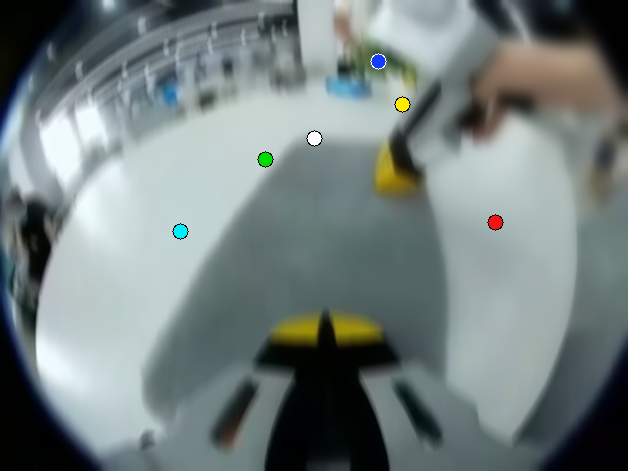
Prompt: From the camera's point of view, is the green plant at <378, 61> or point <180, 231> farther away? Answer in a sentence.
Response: Between point <180, 231> and the green plant at <378, 61>, the object deeper in the scene is the green plant at <378, 61>.

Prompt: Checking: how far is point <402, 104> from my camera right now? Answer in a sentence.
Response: The distance between the lens and point <402, 104> is 19.9 inches.

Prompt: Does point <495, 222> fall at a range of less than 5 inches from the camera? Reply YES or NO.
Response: NO

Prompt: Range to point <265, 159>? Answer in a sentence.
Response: The camera is separated from point <265, 159> by 11.1 inches.

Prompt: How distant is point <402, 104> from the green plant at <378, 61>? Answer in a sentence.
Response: Between the green plant at <378, 61> and point <402, 104>, the distance is 6.0 inches.

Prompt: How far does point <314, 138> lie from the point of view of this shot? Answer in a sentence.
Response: Point <314, 138> is at a depth of 12.5 inches.

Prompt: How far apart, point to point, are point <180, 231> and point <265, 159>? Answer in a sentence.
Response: The estimated distance from point <265, 159> to point <180, 231> is 6.1 inches.

